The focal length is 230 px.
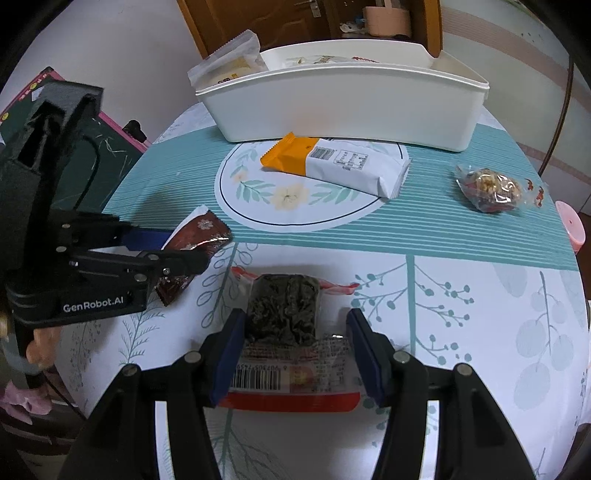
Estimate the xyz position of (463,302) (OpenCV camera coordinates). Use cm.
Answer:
(10.3, 2.9, 10.8)

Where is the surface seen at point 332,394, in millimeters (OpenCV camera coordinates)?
(18, 71, 97)

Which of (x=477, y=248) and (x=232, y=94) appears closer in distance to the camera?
(x=477, y=248)

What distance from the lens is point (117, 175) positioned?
48.6cm

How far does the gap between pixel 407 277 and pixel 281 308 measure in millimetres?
78

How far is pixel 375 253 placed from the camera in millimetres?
140

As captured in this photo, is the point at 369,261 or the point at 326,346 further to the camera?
the point at 369,261

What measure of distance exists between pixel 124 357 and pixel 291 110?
0.278 meters

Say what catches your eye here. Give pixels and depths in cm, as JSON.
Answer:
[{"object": "barcode label", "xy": [259, 378], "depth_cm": 10.4}]

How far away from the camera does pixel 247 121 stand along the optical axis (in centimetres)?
21.5

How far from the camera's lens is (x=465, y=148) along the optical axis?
0.163 meters

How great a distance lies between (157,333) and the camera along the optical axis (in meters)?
0.144

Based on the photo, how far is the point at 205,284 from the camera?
0.513 ft

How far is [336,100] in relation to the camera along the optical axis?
0.553 feet

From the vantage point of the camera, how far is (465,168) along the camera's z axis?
15.9cm

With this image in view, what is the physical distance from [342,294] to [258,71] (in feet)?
0.707

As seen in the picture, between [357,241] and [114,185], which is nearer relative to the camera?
[357,241]

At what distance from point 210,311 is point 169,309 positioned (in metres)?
0.040
